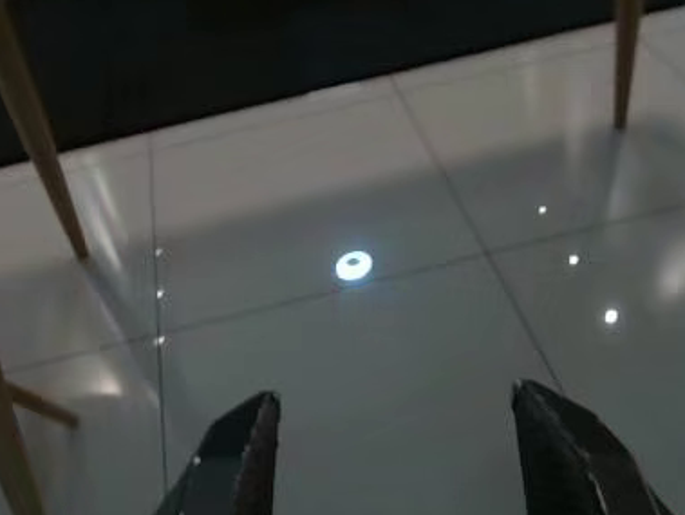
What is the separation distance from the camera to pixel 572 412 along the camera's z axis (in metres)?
0.107

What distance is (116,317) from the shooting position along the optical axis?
1.208m

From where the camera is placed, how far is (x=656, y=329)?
3.366ft

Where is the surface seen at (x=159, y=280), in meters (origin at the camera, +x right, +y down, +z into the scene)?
(-0.312, 0.042, 1.258)

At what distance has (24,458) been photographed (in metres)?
0.766

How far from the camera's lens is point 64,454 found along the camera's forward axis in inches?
39.89

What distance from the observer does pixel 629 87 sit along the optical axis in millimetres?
1368

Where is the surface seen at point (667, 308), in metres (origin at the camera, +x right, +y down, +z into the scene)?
(0.465, 0.074, 1.055)

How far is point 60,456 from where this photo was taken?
3.316 feet

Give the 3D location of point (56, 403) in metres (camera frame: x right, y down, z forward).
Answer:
(-0.429, 0.220, 1.087)

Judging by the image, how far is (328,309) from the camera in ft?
3.784

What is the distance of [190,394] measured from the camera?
3.482 feet
